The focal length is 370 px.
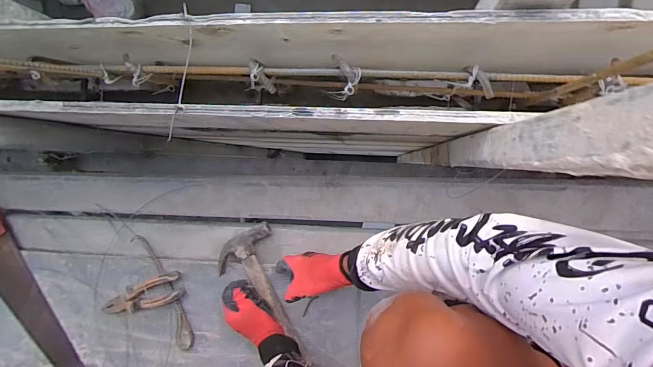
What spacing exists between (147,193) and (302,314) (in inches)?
14.91

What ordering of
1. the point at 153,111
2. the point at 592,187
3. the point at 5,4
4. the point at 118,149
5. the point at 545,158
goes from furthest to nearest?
the point at 118,149
the point at 592,187
the point at 5,4
the point at 153,111
the point at 545,158

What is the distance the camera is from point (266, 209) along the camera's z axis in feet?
2.32

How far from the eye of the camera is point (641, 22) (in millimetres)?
401

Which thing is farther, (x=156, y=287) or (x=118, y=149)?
(x=118, y=149)

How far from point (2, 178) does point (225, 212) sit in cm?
43.6

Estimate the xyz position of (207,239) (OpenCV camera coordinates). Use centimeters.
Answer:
(-22.9, 10.8, 71.2)

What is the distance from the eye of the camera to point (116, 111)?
1.537 feet

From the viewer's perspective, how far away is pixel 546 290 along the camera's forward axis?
0.26m

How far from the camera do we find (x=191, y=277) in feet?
2.31

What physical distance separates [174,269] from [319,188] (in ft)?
1.06

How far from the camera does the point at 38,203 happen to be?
29.65 inches

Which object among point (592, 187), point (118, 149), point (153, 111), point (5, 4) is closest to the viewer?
point (153, 111)

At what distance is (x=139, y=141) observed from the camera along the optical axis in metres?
0.84

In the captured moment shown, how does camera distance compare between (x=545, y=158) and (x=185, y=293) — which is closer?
(x=545, y=158)

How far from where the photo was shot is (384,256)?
452 mm

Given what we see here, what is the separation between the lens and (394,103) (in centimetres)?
66.5

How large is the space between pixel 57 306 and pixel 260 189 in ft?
1.52

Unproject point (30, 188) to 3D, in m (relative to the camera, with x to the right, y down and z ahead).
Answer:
(-0.586, 0.009, 0.732)

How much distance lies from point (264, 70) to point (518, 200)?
1.549 ft

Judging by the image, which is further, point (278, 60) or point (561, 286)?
point (278, 60)

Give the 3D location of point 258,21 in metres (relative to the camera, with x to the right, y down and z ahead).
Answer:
(-0.083, -0.198, 0.448)

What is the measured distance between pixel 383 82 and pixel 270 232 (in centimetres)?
34.5
